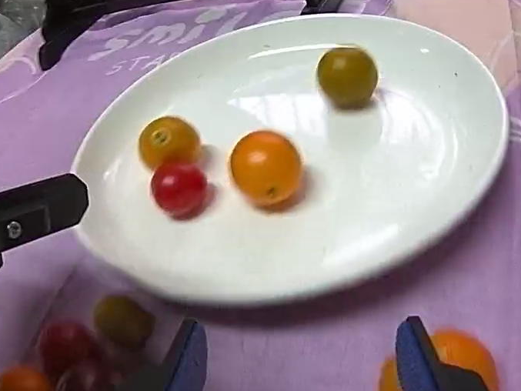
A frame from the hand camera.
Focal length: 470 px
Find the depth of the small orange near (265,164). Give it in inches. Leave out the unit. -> 9
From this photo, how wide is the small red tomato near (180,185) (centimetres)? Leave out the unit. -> 3
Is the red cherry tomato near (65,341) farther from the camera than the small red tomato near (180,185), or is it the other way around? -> small red tomato
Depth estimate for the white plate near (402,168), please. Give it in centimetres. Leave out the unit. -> 25
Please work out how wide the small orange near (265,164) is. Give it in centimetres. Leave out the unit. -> 4
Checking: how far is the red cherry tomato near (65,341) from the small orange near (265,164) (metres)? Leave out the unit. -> 0.13
